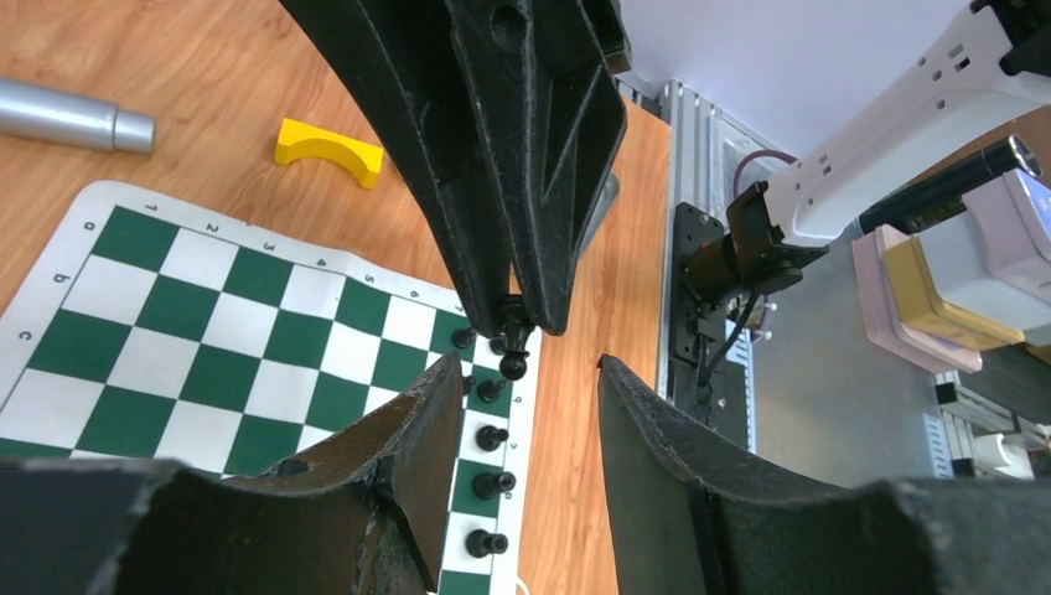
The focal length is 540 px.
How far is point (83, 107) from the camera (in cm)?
32.8
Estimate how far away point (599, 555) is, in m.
0.420
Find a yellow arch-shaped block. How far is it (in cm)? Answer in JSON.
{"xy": [304, 141], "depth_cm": 40.0}
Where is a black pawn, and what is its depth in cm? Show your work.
Position in the image: (487, 542)
Edge pixels: (466, 543), (507, 543)
Span in pixels = 507 - 466 = 41 px
Physical span ≈ 2.8 cm
Distance = focal length · physical span / span in pixels = 540 · 2.8 / 41 = 36.9 cm
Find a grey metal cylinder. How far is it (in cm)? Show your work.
Position in the image: (45, 114)
Edge pixels: (71, 144), (80, 95)
Span in pixels = √((80 - 71)² + (144 - 95)²) = 50 px
Physical span ≈ 3.1 cm
Distance = focal length · physical span / span in pixels = 540 · 3.1 / 50 = 33.5 cm
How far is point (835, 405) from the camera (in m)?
0.641
